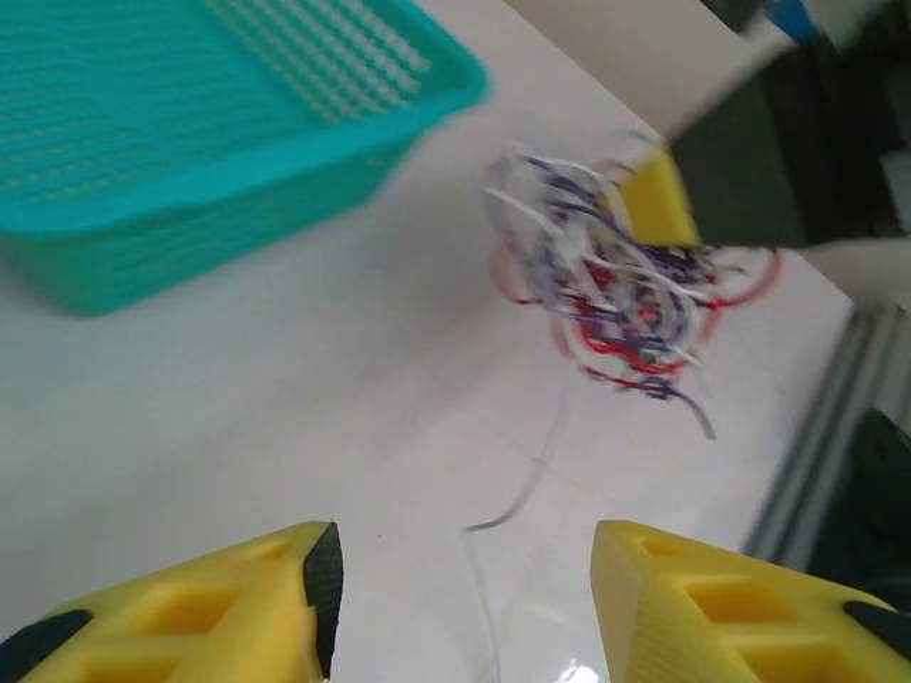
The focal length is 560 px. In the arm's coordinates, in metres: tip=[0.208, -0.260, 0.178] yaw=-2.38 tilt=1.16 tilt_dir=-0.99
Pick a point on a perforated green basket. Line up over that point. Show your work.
Perforated green basket: pixel (178, 134)
Where the gripper would land: (302, 680)
Gap right in the image ≈ -0.125 m
Gap up in the image ≈ 0.276 m
Image right, in the arm's axes = (cos(yaw), sin(yaw)) = (cos(-2.38), sin(-2.38)) = (-0.724, -0.690)
Image up, in the arm's axes = (-sin(yaw), cos(yaw)) = (0.690, -0.724)
Move = gap right × image right + gap up × image up = -0.125 × (-0.724, -0.690) + 0.276 × (0.690, -0.724) = (0.281, -0.114) m
Goal = tip + move = (0.208, -0.260) + (0.281, -0.114) = (0.489, -0.374) m
Distance to move = √(0.281² + (-0.114)²) = 0.303 m
Lined up to begin with (within 0.02 m)? 0.303 ≥ 0.02, so no
